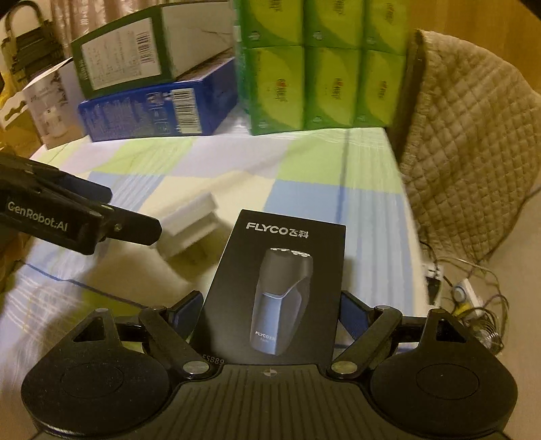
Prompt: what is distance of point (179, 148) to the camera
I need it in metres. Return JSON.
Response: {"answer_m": 0.336}

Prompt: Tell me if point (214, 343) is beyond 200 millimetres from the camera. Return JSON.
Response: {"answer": false}

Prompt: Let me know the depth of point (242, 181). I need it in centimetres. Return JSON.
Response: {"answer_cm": 27.9}

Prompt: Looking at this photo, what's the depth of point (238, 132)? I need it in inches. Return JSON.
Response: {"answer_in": 14.0}

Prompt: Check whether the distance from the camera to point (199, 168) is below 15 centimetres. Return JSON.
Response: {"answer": false}

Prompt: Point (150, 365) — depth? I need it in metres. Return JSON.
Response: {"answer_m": 0.054}

